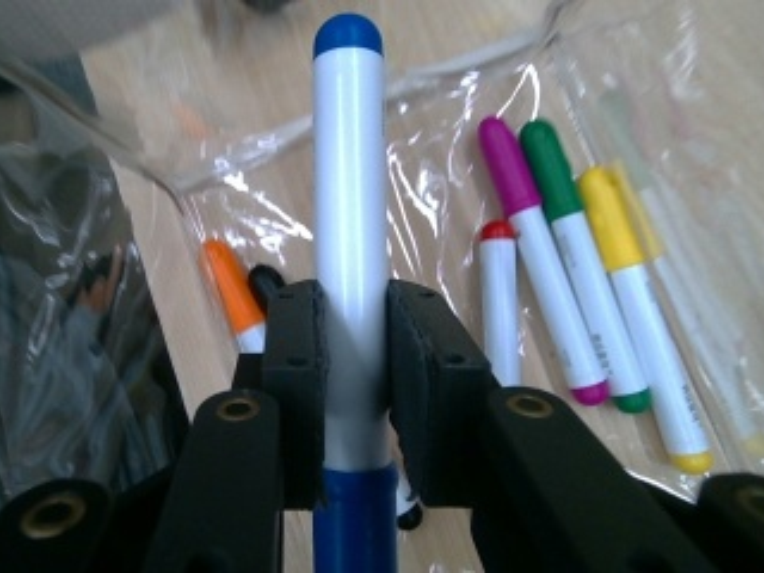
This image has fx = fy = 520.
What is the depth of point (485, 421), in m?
0.072
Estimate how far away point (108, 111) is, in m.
0.269
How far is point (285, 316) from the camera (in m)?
0.093
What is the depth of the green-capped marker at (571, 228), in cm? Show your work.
Physical span ~ 13.2 cm
Opposite edges: (532, 123), (639, 412)
Apparent span = sqrt((639 - 532)**2 + (412 - 123)**2) = 308 px
Depth = focal length * physical span / apparent span = 520 * 13.2 / 308 = 22.3 cm
